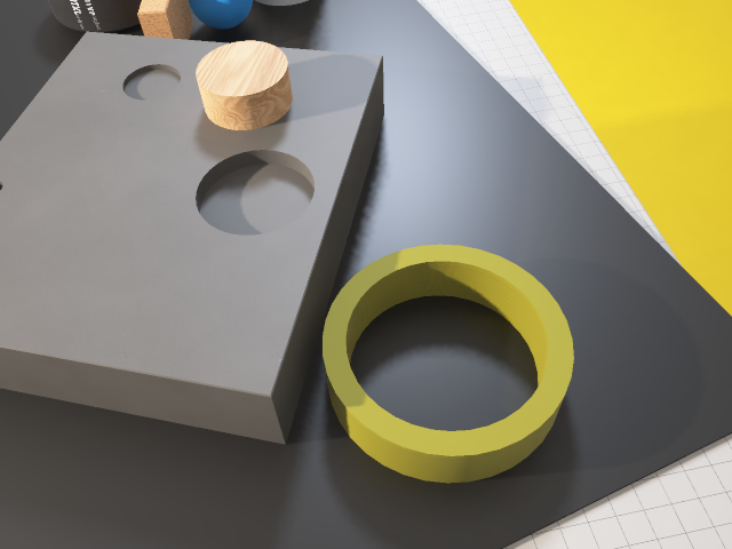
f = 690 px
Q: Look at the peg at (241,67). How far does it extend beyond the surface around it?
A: approximately 19 millimetres
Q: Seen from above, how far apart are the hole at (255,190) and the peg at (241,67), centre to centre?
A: approximately 62 millimetres
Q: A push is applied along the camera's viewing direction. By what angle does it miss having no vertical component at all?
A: approximately 52 degrees
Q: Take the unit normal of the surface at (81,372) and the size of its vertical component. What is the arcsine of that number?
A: approximately 0 degrees
